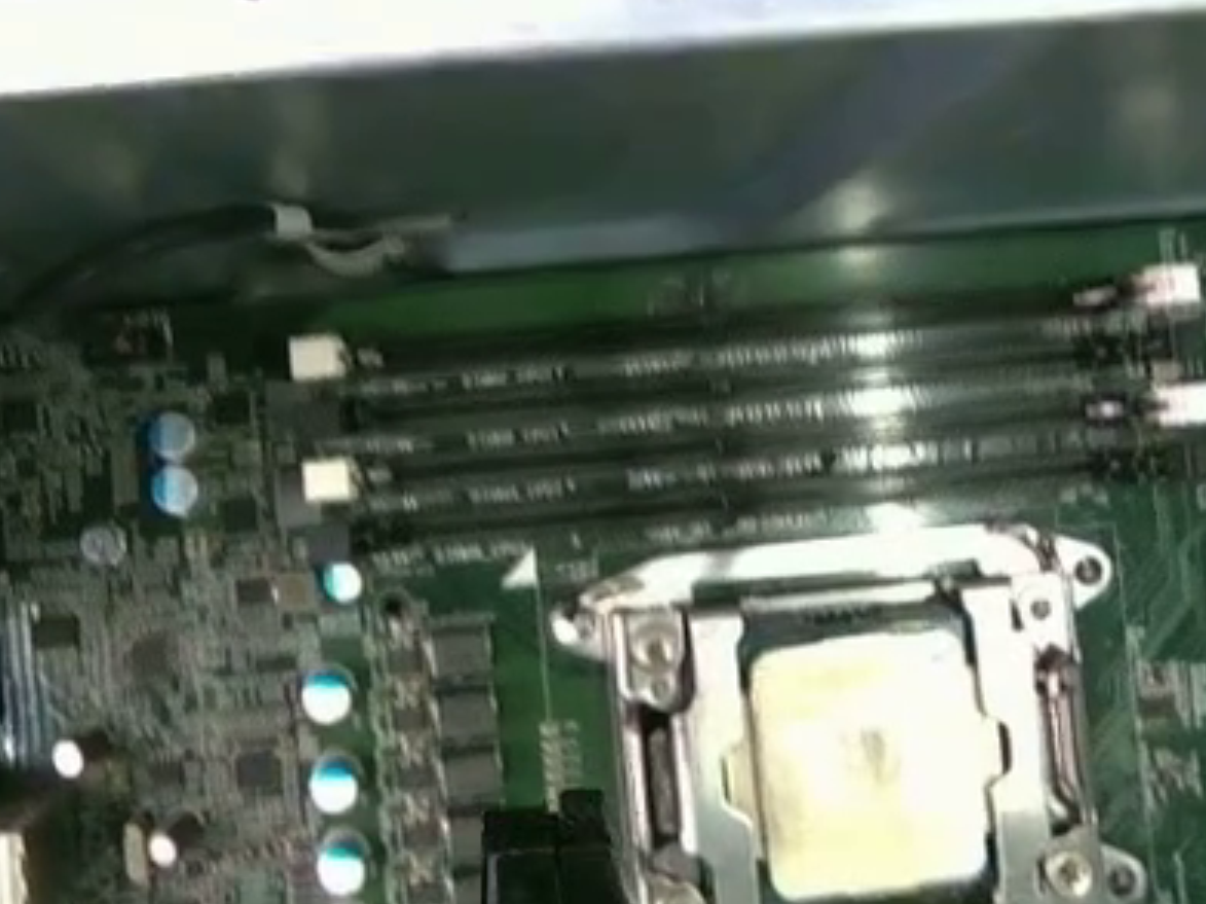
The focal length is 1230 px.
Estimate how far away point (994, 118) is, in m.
0.145
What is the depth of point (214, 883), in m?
0.211
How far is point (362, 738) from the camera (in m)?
0.214
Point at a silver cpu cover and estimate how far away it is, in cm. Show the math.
Location: (846, 708)
Edge pixels: (625, 782), (1079, 733)
Span in the image = √((1079 - 625)² + (782 - 733)²) = 457 px
Real span ≈ 8.1 cm
Distance = focal length · real span / span in the image = 1230 · 8.1 / 457 = 21.8 cm
